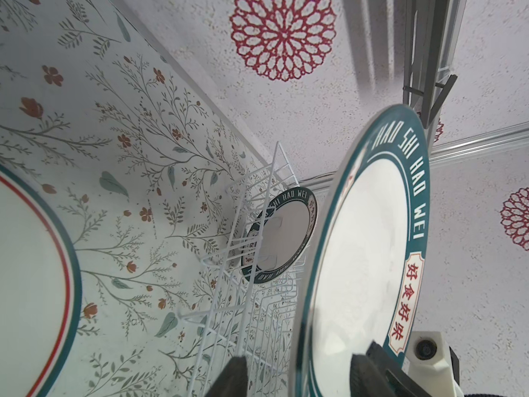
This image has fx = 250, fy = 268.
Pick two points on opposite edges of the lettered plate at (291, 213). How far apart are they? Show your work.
True size ≈ 17.2 cm
Edges: (258, 282), (305, 188)
Size in the image = √((305 - 258)² + (282 - 188)²) = 105 px
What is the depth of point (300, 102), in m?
0.552
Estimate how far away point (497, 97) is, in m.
0.568
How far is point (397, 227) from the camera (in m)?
0.188
